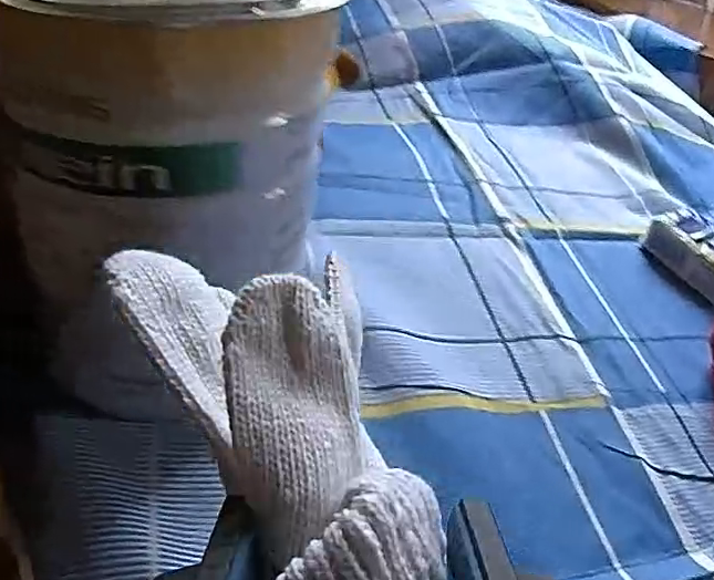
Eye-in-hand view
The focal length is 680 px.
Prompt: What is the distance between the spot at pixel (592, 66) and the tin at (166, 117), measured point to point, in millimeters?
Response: 537 millimeters.

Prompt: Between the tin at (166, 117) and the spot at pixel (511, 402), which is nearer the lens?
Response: The tin at (166, 117).

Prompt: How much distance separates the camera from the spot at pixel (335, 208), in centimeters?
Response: 41.6 centimeters.

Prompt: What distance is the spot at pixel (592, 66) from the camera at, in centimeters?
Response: 61.3 centimeters.

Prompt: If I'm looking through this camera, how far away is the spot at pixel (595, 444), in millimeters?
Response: 289 millimeters.

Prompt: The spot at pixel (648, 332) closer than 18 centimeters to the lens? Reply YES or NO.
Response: NO.

